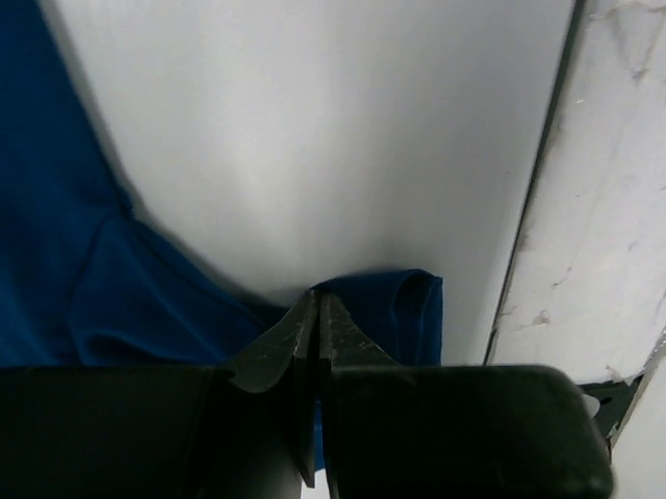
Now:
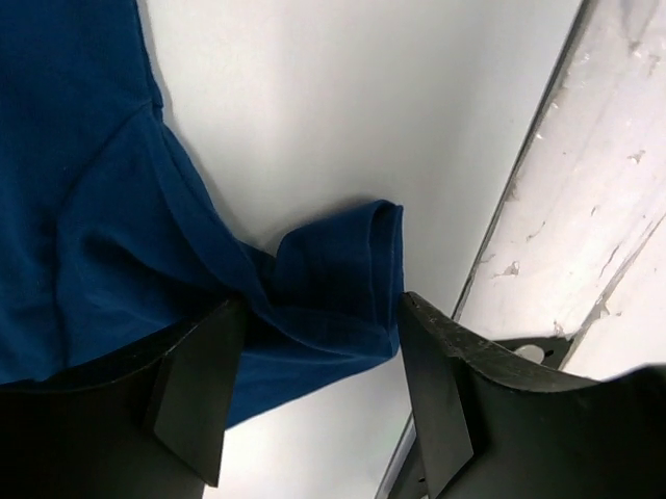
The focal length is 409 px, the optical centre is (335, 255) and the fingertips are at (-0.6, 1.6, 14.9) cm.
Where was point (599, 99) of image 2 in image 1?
[609, 135]
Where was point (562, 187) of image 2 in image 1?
[584, 230]
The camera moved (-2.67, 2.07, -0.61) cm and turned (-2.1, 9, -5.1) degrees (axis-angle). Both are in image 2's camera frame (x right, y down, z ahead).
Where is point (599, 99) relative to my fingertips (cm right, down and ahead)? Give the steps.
Match in image 1: (609, 135)
Lens distortion: small
With the camera's turn undone = (609, 135) rotated by (2.1, -9, 5.1) degrees = (535, 150)
Disparity in x = 535 − 599 = -64 px
Pixels from centre = 535 − 335 = 200 px
Depth = (focal length × move right − pixels from centre × move ahead) ÷ disparity = (409 × (-2.67) − 200 × (-0.61)) ÷ (-64) = (-1092.03 − (-122)) ÷ (-64) = -970.03 ÷ (-64) = 15.2 cm
Right of the camera ≈ 10.0 cm
Down from the camera ≈ -5.9 cm
From the fingertips = (right, down, depth) − fingertips = (10.0, -5.9, 15.2) − (-0.6, 1.6, 14.9) = (10.6, -7.5, 0.3) cm
Is that point where the fingertips would close? no
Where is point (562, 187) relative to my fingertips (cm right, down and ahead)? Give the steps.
Match in image 1: (584, 230)
Lens distortion: small
With the camera's turn undone = (584, 230) rotated by (2.1, -9, 5.1) degrees = (505, 235)
Disparity in x = 505 − 562 = -57 px
Pixels from centre = 505 − 335 = 170 px
Depth = (focal length × move right − pixels from centre × move ahead) ÷ disparity = (409 × (-2.67) − 170 × (-0.61)) ÷ (-57) = (-1092.03 − (-103.7)) ÷ (-57) = -988.33 ÷ (-57) = 17.3 cm
Right of the camera = (x − centre x) × depth ÷ focal length = (562 − 335) × 17.3 ÷ 409 = 9.6 cm
Down from the camera = (y − centre y) × depth ÷ focal length = (187 − 255) × 17.3 ÷ 409 = -2.9 cm
From the fingertips = (right, down, depth) − fingertips = (9.6, -2.9, 17.3) − (-0.6, 1.6, 14.9) = (10.2, -4.5, 2.4) cm
Is that point where the fingertips would close? no
